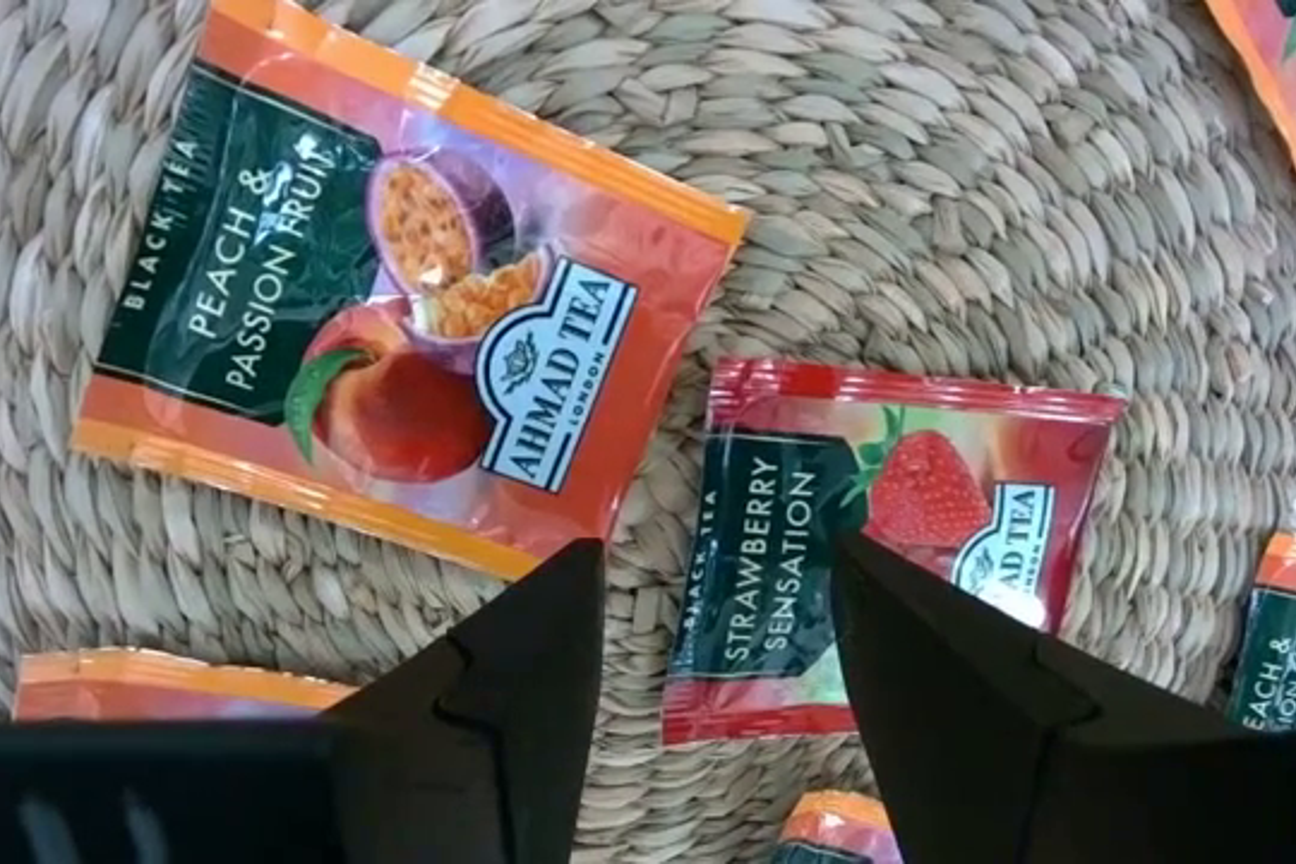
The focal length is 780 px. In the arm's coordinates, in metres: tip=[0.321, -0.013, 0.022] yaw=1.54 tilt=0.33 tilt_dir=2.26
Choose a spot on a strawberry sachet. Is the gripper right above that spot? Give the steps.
Strawberry sachet: at (783, 553)
Spot straight below the gripper: (694, 547)
Gap right in the picture ≈ 0.015 m
Gap up in the picture ≈ -0.002 m
Picture right, in the arm's axes = (cos(yaw), sin(yaw)) = (cos(1.54), sin(1.54)) = (0.031, 1.000)
Picture up, in the arm's axes = (-sin(yaw), cos(yaw)) = (-1.000, 0.031)
Move = gap right × picture right + gap up × picture up = 0.015 × (0.031, 1.000) + (-0.002) × (-1.000, 0.031) = (0.002, 0.015) m
New position = tip + move = (0.321, -0.013) + (0.002, 0.015) = (0.323, 0.002) m
Length of the move = √(0.002² + 0.015²) = 0.015 m
Lined up (within 0.02 m)? 0.015 < 0.02, so yes
